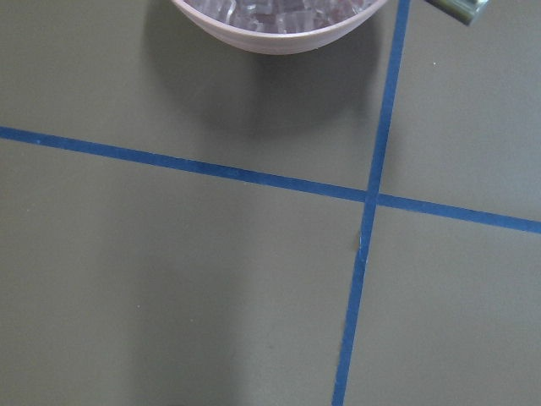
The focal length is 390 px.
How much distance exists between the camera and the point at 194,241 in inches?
13.06

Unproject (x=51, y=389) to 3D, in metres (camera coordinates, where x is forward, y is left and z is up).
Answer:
(0.325, 0.184, -0.157)

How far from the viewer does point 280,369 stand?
1.078 feet

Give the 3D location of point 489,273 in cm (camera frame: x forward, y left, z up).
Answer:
(33.3, -18.6, -6.1)

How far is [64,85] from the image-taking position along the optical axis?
33.5 cm

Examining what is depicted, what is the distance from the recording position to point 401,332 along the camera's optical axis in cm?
33.1

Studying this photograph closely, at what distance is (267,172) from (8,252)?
22.9 centimetres

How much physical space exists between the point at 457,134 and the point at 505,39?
0.096 m

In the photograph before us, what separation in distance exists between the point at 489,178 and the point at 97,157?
337 millimetres

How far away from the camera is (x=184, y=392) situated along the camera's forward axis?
0.327 m

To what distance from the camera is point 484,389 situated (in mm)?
330

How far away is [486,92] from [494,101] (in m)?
0.010

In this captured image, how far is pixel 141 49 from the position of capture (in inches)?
13.27

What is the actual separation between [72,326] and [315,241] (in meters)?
0.217

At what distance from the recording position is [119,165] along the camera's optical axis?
333 millimetres

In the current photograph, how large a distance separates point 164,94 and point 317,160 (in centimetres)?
14.3

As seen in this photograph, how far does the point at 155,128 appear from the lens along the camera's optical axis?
335 millimetres

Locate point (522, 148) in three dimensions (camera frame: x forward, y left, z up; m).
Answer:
(0.338, -0.218, 0.046)
